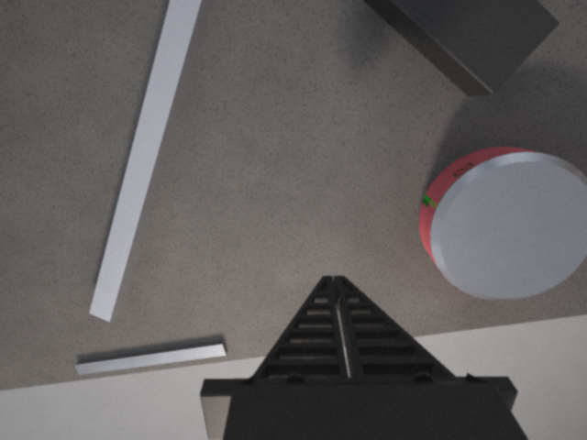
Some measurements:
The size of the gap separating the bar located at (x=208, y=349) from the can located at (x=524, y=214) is 0.162 metres.
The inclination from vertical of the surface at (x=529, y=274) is 90 degrees.
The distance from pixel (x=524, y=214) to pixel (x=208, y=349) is 0.227 metres.
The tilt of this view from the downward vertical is 19 degrees.
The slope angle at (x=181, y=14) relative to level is 0 degrees.
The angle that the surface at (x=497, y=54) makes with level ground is 0 degrees.
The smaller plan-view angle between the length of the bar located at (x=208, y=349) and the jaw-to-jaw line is 13 degrees.
